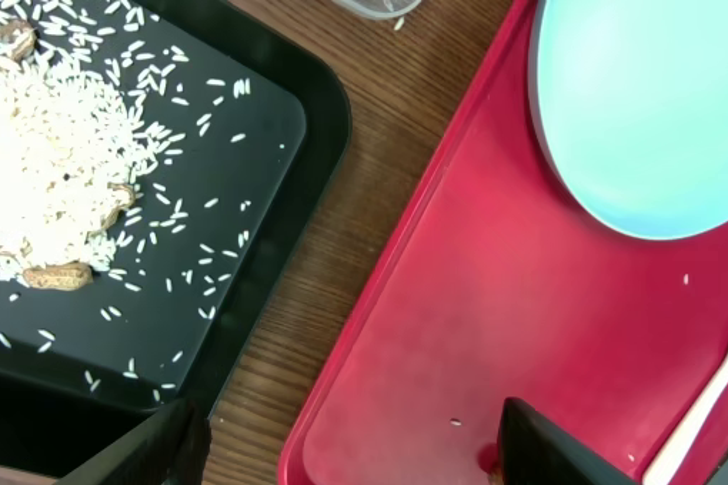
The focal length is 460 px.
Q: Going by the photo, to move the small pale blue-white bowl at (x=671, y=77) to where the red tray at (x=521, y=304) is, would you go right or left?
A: Left.
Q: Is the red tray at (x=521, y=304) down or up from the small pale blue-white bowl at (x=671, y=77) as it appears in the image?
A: Down.
